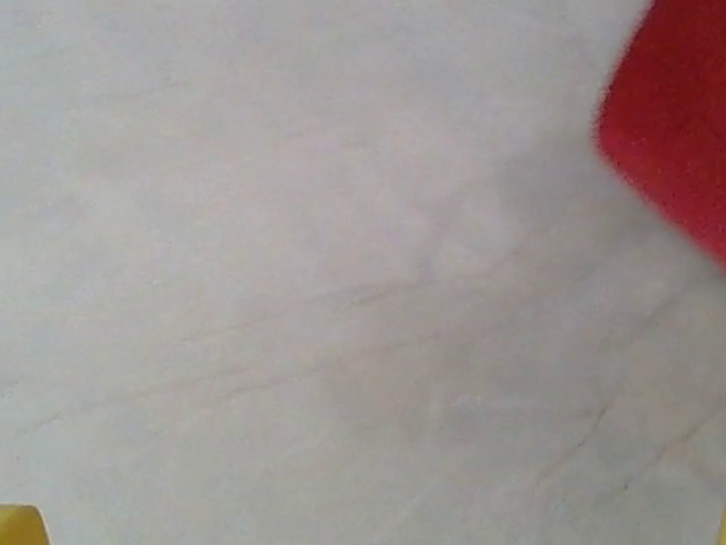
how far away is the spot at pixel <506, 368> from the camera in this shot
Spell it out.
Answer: Fifteen centimetres
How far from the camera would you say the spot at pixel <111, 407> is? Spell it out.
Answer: Eighteen centimetres
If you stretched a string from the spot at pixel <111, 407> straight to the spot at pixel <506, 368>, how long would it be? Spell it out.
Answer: Nine centimetres
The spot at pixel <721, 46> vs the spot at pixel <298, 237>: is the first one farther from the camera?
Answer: No
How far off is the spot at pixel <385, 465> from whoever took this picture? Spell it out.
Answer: Sixteen centimetres
